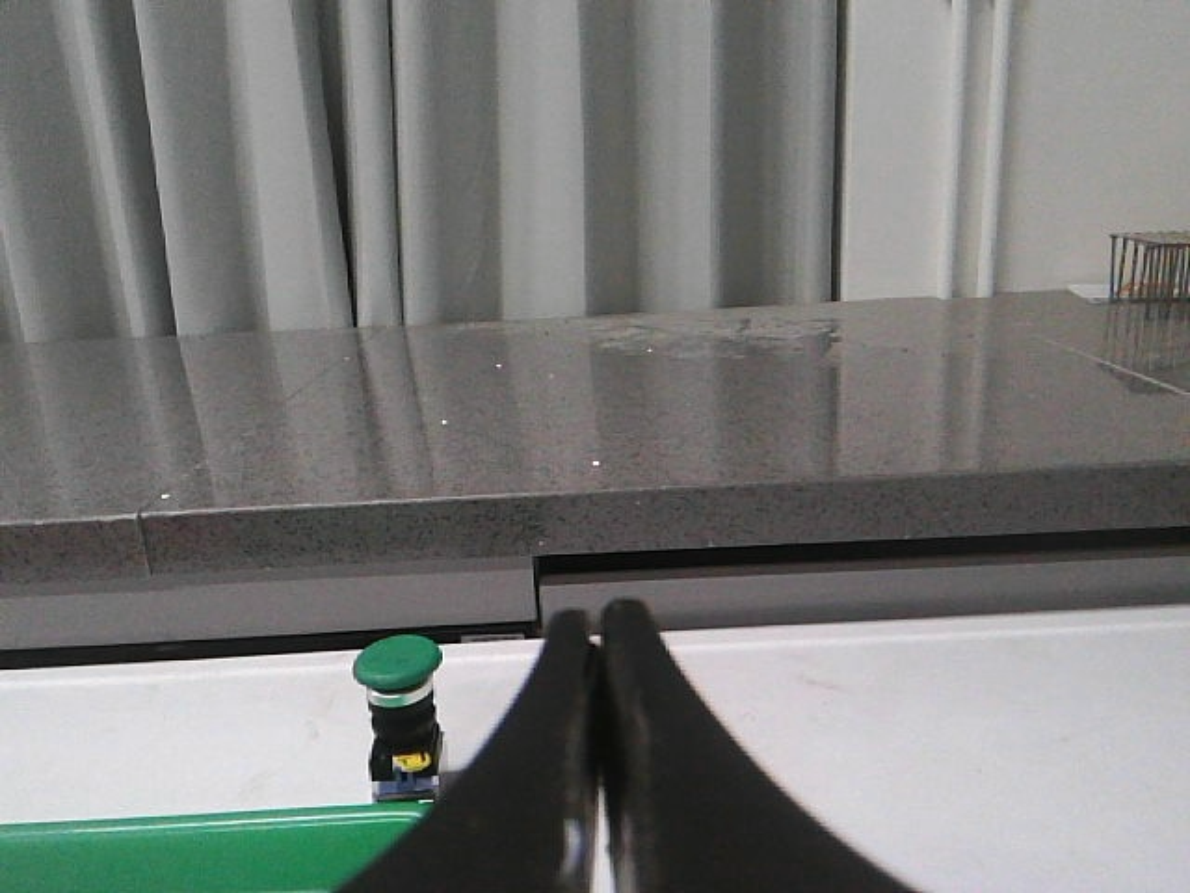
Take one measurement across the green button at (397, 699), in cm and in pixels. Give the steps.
Physical size ≈ 6.8 cm
Endpoints: (396, 637), (399, 799)
Size in the image = √((399 - 396)² + (799 - 637)²) = 162 px
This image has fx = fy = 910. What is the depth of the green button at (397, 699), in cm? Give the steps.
Depth = focal length × physical size / size in the image = 910 × 6.8 / 162 = 38.2 cm
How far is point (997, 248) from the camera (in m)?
1.107
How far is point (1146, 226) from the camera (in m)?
1.102
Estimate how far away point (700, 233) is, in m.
1.107
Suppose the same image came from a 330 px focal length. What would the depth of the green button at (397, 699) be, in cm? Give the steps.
Depth = focal length × physical size / size in the image = 330 × 6.8 / 162 = 13.9 cm
